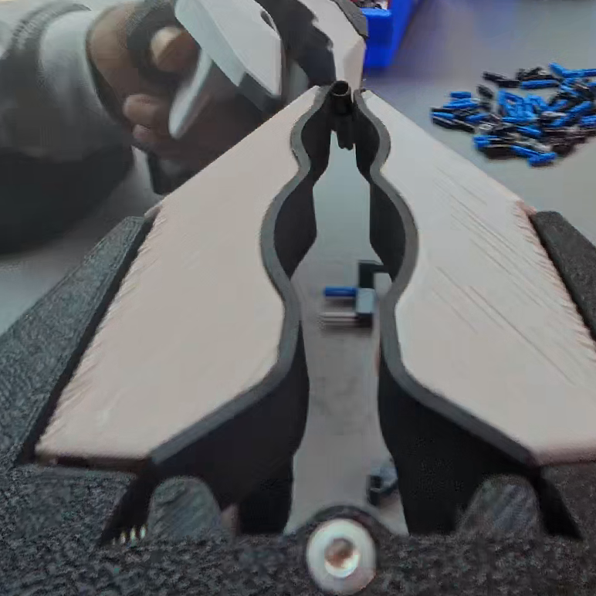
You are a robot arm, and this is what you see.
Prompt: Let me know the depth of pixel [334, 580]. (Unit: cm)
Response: Approximately 5.9 cm.

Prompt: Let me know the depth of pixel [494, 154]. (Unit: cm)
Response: Approximately 36.8 cm.

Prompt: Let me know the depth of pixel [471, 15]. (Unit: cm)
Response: Approximately 53.3 cm.

